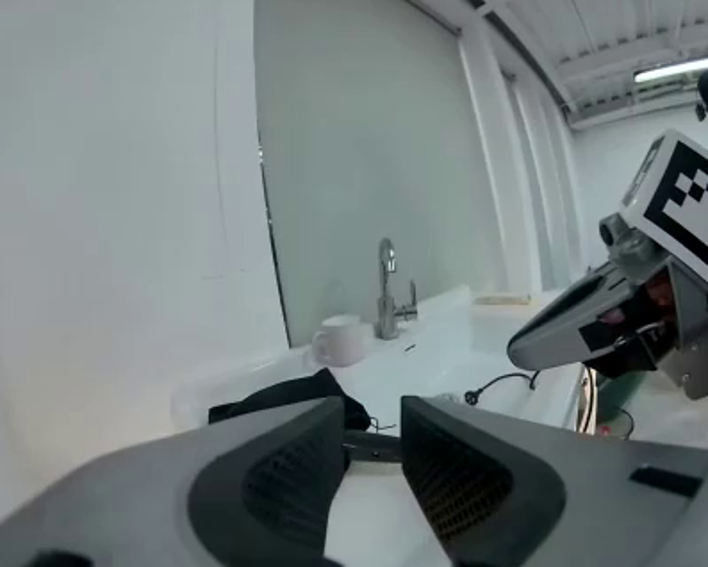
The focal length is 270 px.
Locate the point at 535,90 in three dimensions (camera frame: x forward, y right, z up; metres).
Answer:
(2.245, 2.052, 2.196)

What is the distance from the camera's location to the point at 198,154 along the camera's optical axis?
46.6 cm

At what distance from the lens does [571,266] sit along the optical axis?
8.082 ft

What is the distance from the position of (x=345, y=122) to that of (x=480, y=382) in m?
0.894

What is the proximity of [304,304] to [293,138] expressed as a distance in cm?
46.9

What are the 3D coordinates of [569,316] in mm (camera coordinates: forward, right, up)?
(145, 140, -23)

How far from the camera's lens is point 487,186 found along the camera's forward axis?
152.2cm

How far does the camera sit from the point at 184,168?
0.451 meters

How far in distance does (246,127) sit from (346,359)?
21.69 inches

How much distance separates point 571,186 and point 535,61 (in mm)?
1637

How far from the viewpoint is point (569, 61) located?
225.4 centimetres

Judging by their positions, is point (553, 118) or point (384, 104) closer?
point (384, 104)

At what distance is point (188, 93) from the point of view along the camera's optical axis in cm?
44.1

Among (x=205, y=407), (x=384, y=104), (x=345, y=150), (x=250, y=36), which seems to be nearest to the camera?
(x=205, y=407)

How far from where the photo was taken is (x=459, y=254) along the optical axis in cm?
122.5

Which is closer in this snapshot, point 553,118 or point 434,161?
point 434,161

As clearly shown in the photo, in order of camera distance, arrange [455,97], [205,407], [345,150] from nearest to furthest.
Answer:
[205,407], [345,150], [455,97]

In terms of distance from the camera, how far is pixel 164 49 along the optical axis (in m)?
0.396

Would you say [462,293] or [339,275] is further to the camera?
[462,293]

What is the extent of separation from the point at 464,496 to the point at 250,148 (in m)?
0.641

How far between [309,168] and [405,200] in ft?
1.375

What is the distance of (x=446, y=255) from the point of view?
1.155 metres

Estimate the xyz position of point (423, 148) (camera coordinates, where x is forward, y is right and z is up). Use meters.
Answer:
(1.097, 0.308, 0.605)
